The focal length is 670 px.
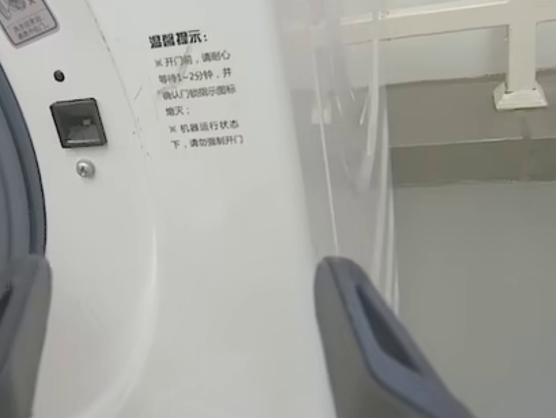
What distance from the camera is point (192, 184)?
24.5 cm

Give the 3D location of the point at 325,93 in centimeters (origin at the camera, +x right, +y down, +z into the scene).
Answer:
(1.9, -4.5, 26.7)

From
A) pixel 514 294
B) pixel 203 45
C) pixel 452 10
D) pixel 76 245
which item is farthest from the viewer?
pixel 452 10

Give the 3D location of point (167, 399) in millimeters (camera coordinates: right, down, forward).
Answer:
(-51, 89, 310)

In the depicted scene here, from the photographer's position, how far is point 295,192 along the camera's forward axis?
24.1cm

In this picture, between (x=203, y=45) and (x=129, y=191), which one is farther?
(x=129, y=191)

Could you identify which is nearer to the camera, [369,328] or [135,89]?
[369,328]

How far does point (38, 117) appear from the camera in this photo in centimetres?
26.3

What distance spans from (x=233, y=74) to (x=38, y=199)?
12.2cm

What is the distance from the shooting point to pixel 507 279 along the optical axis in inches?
31.58

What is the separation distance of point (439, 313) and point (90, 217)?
56.0 cm

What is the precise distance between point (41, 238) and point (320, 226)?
0.130 metres

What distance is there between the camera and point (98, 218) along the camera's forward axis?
0.283 meters

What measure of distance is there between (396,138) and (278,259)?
0.741 m

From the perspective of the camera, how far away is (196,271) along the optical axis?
26.6 cm

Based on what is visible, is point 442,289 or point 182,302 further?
point 442,289

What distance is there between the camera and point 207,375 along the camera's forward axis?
0.971ft

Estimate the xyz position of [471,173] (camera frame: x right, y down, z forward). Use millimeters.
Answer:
(259, -49, 960)

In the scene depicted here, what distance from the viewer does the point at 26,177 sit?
28.4cm

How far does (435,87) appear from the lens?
1084mm

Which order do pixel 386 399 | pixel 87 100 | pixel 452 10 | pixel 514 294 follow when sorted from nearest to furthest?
pixel 386 399 < pixel 87 100 < pixel 514 294 < pixel 452 10

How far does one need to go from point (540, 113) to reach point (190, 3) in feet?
2.820

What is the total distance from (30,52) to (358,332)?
0.672 feet
